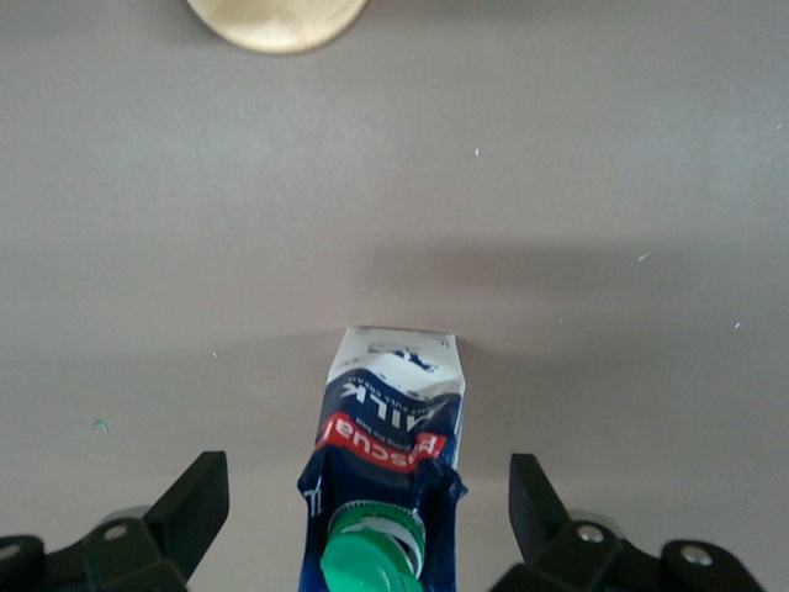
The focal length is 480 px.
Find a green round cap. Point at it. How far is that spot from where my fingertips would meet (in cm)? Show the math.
Where the fingertips would meet: pixel (368, 482), depth: about 16.4 cm
Green round cap: pixel (363, 560), depth: about 14.0 cm
Ahead = object depth - fingertip depth = 14.0 - 16.4 = -2.4 cm
Right of the fingertips: about 0.0 cm
Down from the fingertips: about 1.4 cm
Total distance = sqrt(ahead^2 + right^2 + down^2) = sqrt((-2.4)^2 + 0.0^2 + 1.4^2) = 2.8 cm
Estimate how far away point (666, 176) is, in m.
0.309
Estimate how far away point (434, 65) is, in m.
0.299
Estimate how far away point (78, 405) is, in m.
0.352
